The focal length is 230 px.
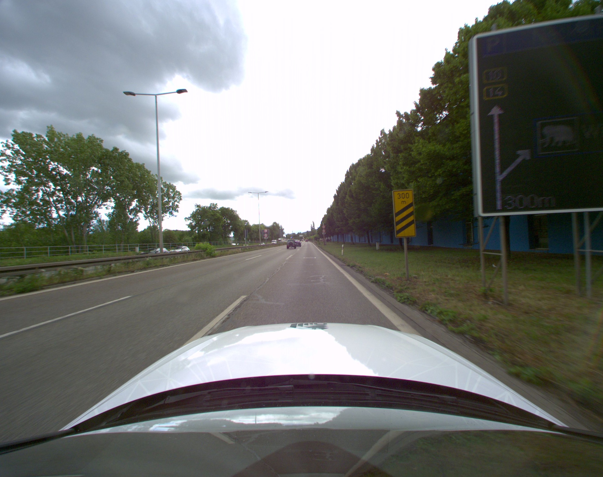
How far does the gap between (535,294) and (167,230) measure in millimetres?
61256

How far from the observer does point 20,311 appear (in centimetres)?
504

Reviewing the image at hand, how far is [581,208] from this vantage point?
4.11m

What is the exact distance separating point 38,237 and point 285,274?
141 ft

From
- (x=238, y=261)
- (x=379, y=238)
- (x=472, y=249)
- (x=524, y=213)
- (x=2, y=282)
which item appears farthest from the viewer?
(x=379, y=238)

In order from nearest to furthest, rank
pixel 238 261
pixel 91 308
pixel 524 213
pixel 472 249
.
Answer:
pixel 524 213 < pixel 91 308 < pixel 238 261 < pixel 472 249

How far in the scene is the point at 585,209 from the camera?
13.5ft

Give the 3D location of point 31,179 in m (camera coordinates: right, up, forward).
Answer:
(-36.47, 7.57, 29.97)

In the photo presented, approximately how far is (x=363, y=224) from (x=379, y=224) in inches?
66.6

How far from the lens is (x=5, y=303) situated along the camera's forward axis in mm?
5794

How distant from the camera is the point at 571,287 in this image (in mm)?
5308

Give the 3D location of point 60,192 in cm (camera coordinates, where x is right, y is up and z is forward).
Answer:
(-3373, 609, 3102)

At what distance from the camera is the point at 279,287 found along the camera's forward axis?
7.35m

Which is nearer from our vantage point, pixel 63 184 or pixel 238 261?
pixel 238 261

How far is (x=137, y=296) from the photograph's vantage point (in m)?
6.38

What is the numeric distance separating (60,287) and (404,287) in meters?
11.5

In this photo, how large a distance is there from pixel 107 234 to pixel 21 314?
4786 centimetres

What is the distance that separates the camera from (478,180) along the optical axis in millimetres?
4433

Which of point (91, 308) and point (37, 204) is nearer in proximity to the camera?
point (91, 308)

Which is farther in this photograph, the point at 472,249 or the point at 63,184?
the point at 63,184

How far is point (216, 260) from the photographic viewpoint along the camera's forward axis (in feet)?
59.8

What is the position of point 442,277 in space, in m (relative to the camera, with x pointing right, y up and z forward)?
(4.49, -1.32, 7.41)

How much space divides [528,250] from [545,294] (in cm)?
1456
